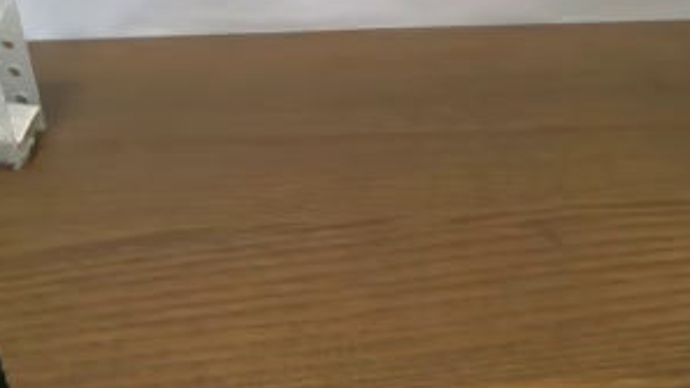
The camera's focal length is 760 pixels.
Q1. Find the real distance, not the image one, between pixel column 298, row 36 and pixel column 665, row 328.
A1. 15 inches.

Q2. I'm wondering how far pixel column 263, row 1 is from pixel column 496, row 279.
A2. 13 inches.

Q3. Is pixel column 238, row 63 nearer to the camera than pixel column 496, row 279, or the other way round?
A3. Pixel column 496, row 279.

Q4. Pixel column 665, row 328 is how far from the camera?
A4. 14 inches.

